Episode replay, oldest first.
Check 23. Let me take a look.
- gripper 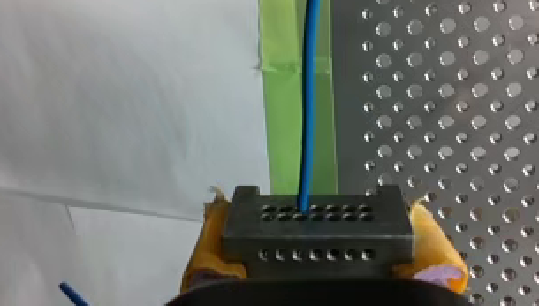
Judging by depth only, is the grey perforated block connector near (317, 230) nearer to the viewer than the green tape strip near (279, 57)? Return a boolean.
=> True
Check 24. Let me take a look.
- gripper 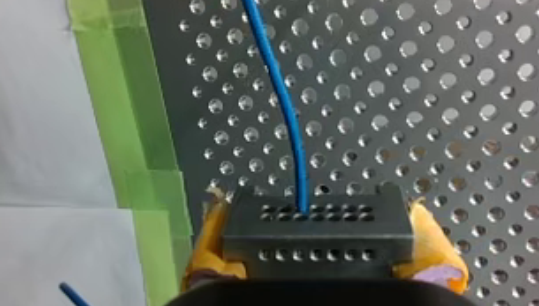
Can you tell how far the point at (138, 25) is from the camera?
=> Somewhere near 33.3 cm.
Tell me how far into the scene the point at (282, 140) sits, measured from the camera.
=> 32.6 cm or so.
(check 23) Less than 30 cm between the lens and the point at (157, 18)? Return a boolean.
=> False
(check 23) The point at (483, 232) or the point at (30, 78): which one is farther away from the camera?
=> The point at (30, 78) is farther.
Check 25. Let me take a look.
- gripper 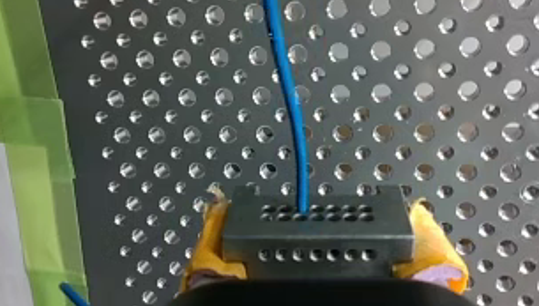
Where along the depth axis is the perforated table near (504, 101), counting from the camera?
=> It's 23.9 cm away.
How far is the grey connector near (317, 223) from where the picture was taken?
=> The depth is 11.7 cm.
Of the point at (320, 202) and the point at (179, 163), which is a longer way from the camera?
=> The point at (179, 163), it's more distant.
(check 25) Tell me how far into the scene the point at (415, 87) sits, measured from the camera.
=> Depth: 24.8 cm.
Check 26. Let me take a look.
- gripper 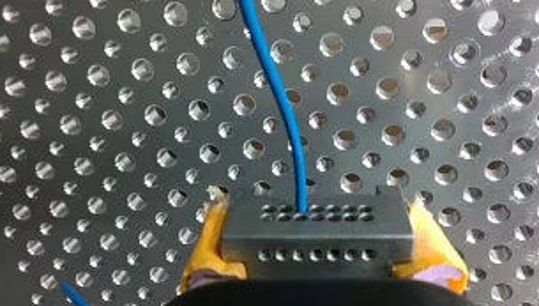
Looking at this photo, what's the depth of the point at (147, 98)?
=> 23.2 cm, roughly.
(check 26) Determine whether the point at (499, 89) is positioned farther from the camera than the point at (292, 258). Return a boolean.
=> True
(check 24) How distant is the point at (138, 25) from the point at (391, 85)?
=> They're about 15.8 cm apart.
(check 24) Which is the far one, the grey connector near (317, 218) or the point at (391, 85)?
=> The farther one is the point at (391, 85).
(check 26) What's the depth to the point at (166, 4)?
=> Estimated at 21.5 cm.
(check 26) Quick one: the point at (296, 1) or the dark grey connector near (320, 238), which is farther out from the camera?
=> The point at (296, 1), I'd say.
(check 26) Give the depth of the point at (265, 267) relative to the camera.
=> Estimated at 11.2 cm.
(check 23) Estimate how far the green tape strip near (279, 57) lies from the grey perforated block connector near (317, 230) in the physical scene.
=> That's roughly 26.5 cm.
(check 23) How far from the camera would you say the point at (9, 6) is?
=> It's roughly 44.0 cm from the lens.
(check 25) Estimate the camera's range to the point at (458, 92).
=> I'd say 24.4 cm.
